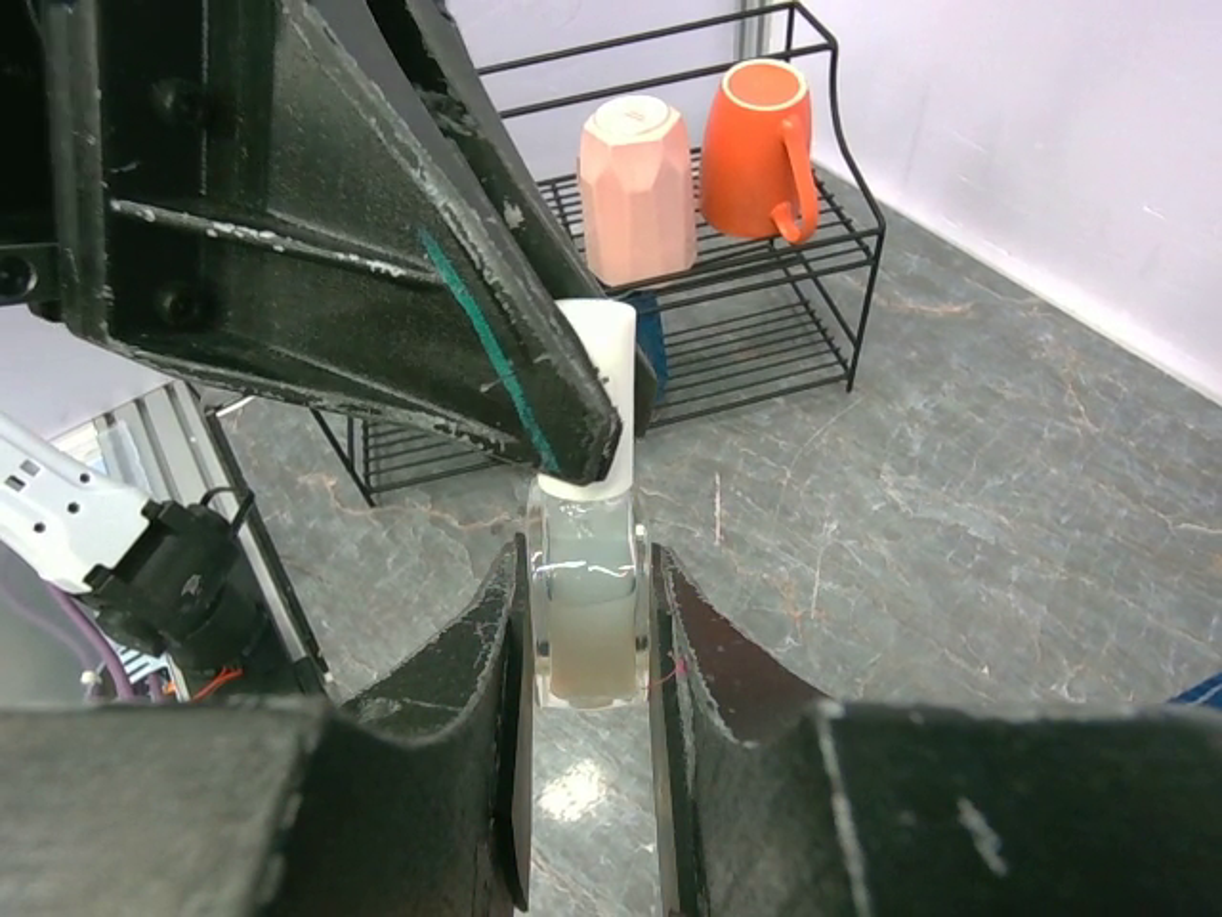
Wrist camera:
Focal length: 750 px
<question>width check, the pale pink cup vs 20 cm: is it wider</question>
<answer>no</answer>
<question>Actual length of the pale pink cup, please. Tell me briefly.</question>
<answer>Judging from the image, the pale pink cup is about 11.9 cm long.</answer>
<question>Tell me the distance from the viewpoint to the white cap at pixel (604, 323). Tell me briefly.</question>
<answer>The distance from the camera to the white cap at pixel (604, 323) is 11.8 cm.</answer>
